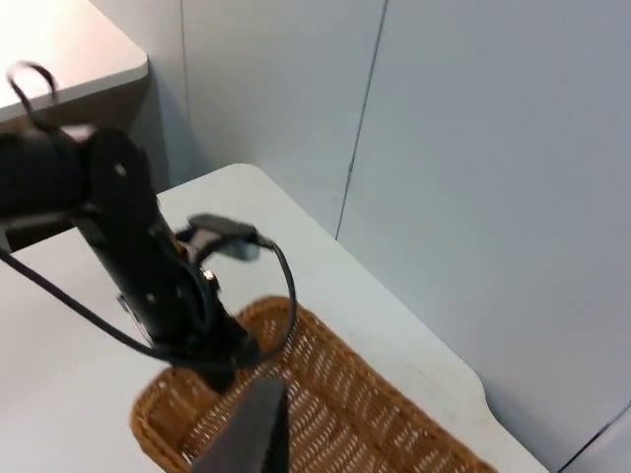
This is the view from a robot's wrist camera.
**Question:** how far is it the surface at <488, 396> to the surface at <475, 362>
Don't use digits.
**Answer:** Five centimetres.

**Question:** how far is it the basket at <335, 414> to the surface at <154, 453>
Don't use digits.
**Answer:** Twenty-two centimetres.

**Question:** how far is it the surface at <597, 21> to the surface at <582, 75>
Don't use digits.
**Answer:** Four centimetres.

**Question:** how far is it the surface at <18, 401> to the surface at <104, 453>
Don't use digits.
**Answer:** Eleven centimetres.

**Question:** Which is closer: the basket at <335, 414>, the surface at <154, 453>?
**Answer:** The surface at <154, 453>.

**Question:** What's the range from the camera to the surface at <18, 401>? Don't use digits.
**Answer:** Sixty-five centimetres.

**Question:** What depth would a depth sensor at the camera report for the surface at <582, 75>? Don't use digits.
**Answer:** Forty-eight centimetres.

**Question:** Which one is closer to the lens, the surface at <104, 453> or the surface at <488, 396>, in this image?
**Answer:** The surface at <104, 453>.

